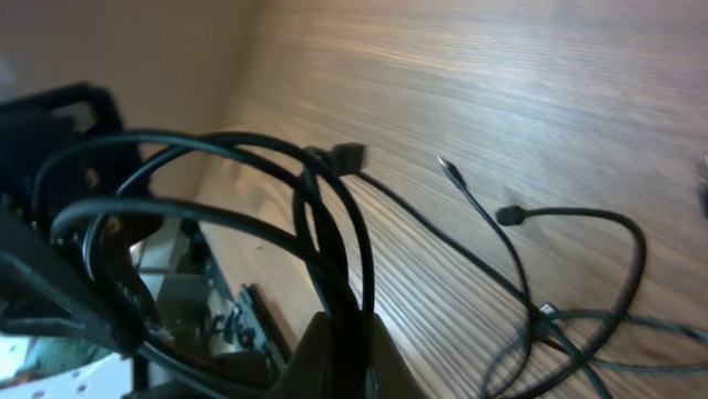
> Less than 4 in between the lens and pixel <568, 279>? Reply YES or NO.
NO
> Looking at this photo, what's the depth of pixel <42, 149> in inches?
4.3 in
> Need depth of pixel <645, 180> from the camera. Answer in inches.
8.0 in
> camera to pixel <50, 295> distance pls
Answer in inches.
3.5 in
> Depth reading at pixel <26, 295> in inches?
4.4 in
